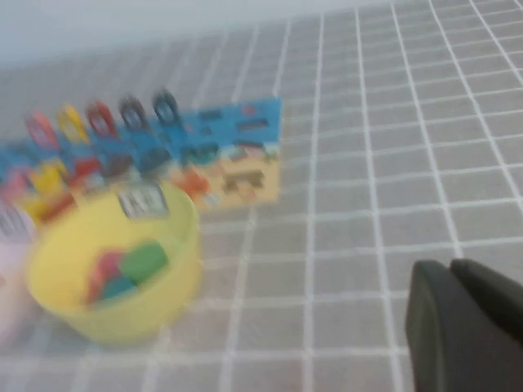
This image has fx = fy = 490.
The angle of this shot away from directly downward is 53°.
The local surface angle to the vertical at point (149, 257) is 88°.
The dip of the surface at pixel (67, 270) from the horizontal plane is 73°.
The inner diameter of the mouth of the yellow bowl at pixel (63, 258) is 11.6 centimetres.
